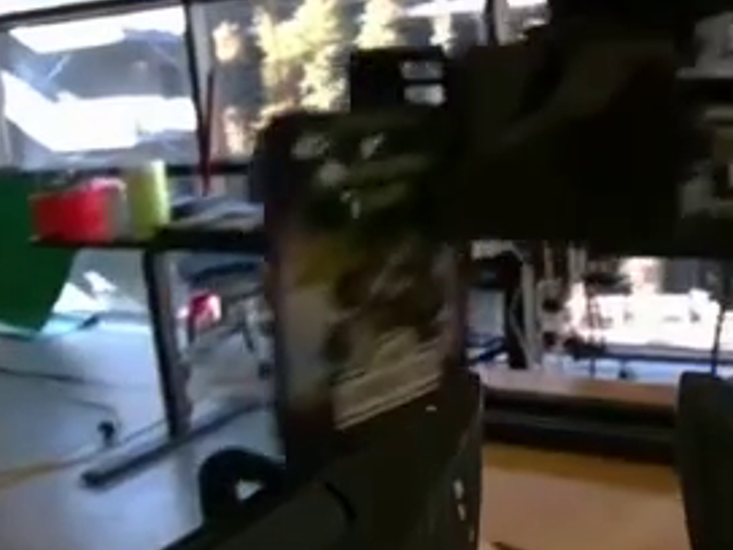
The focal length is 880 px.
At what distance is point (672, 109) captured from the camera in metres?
0.225

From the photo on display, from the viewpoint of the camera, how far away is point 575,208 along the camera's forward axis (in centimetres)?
23.1

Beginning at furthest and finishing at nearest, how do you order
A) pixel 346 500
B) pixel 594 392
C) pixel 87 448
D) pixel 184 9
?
1. pixel 184 9
2. pixel 87 448
3. pixel 594 392
4. pixel 346 500

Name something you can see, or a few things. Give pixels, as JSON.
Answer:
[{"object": "thin dark tea sachet", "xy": [357, 279]}]

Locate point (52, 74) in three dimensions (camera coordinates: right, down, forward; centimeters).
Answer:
(-151.5, -99.2, 456.7)

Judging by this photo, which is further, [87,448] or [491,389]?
[87,448]

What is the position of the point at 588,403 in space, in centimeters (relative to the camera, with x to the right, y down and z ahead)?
(19.7, 11.3, 75.0)

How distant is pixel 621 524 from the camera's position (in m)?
0.568

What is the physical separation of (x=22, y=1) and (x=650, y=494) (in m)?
4.516

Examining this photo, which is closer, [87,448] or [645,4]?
[645,4]

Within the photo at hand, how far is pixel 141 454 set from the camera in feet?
10.598

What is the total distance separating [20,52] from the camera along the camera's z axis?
4.620 meters

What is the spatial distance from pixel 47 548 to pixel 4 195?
6.258 ft

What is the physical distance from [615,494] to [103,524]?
238.2 centimetres

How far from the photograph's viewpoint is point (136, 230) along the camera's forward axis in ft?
8.945

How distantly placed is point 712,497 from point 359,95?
0.227 m

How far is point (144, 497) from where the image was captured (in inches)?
113.01

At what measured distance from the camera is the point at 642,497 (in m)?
0.603
